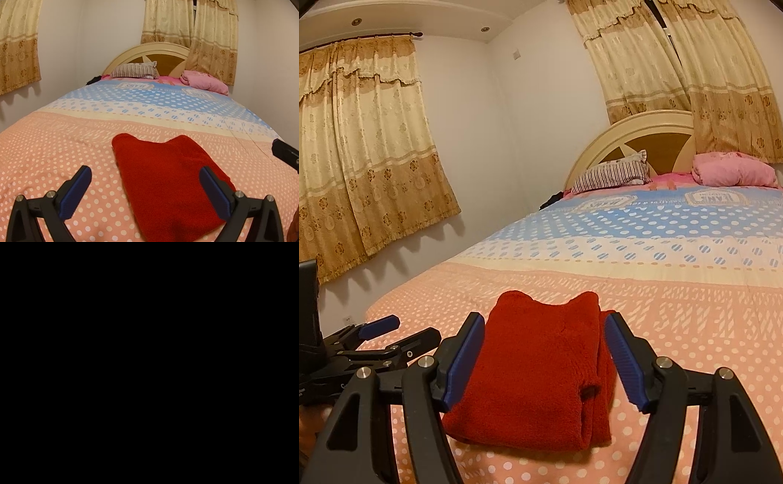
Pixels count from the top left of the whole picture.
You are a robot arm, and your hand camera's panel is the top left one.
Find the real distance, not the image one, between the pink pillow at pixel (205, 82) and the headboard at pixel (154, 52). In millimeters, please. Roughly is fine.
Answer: 871 millimetres.
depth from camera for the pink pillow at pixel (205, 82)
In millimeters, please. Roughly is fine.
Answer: 1348 millimetres.
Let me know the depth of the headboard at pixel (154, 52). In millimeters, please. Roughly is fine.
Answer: 1714 millimetres.
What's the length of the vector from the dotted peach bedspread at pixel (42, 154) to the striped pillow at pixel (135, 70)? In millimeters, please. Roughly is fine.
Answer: 1529 millimetres.
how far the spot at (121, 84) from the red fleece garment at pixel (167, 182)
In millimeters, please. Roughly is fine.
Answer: 1089 millimetres.
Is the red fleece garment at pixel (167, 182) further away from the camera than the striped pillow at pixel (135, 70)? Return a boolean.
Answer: False
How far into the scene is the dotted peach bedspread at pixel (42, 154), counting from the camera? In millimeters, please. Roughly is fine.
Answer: 255 millimetres.
